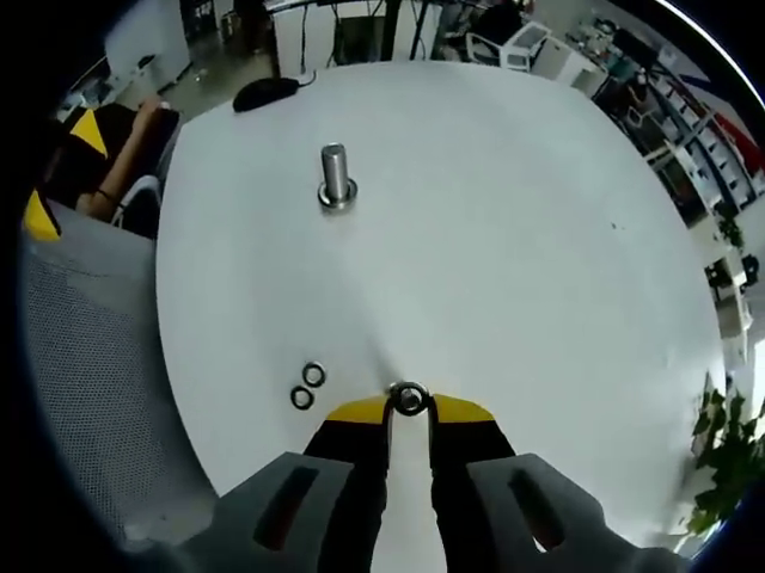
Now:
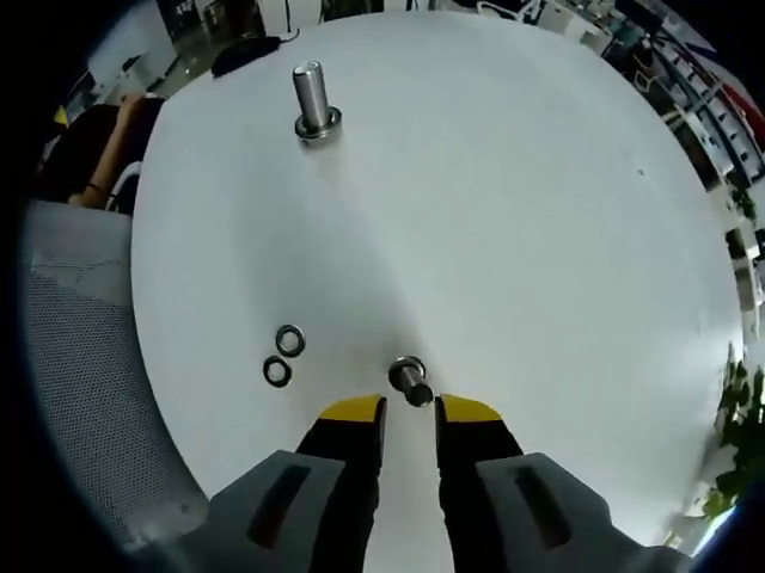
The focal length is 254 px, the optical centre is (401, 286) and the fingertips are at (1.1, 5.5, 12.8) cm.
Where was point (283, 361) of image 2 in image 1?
[308, 390]
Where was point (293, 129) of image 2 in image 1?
[315, 195]
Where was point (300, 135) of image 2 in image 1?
[322, 202]
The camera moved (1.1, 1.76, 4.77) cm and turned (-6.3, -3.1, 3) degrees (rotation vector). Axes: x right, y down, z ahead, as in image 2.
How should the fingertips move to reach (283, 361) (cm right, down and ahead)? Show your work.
Match in image 1: (308, 390)
Lens distortion: significant, but it mostly cancels in the depth
Corrected for the turn = (308, 390) rotated by (6.3, 3.1, -3) degrees = (331, 361)
Disparity in x = 331 − 283 = 48 px
Pixels from centre = 331 − 401 = -70 px
Depth = (focal length × move right − pixels from centre × move ahead) / disparity = (254 × 1.1 − (-70) × 4.77) / 48 = (279.4 − (-333.9)) / 48 = 613.3 / 48 = 12.8 cm
Right of the camera ≈ -6.6 cm
Down from the camera ≈ 4.2 cm
Offset = (right, down, depth) − fingertips = (-6.6, 4.2, 12.8) − (1.1, 5.5, 12.8) = (-7.7, -1.3, 0.0) cm
Between the fingers? no
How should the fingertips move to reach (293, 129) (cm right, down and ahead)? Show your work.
Match in image 1: (315, 195)
Lens distortion: too large to triangulate
Depth ≈ 16.3 cm
Right of the camera ≈ -8.7 cm
Down from the camera ≈ -12.7 cm
Offset = (right, down, depth) − fingertips = (-8.7, -12.7, 16.3) − (1.1, 5.5, 12.8) = (-9.8, -18.2, 3.5) cm
Between the fingers? no
